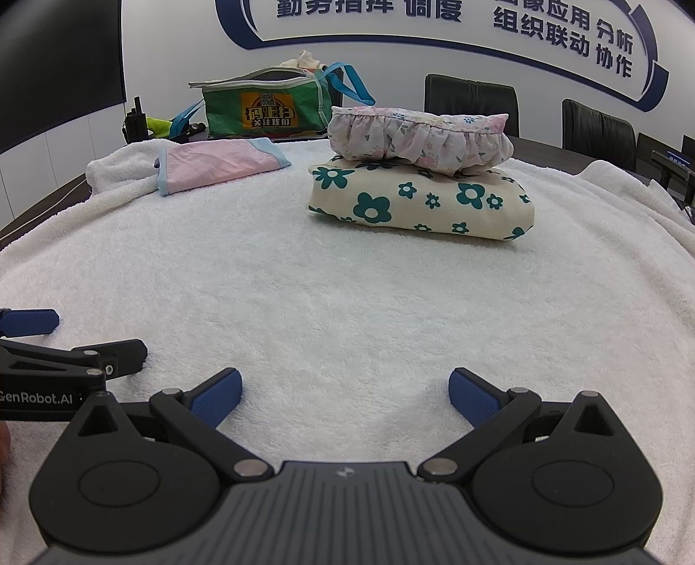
Camera-to-point column 157, row 418 range?
Answer: 7.3 centimeters
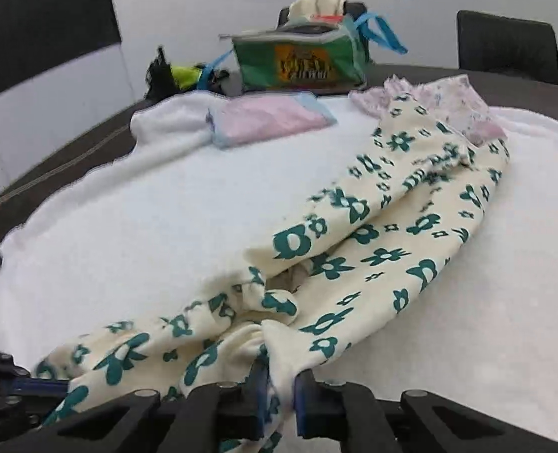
Camera-to-point column 65, row 269 range?
Answer: 34.8 centimeters
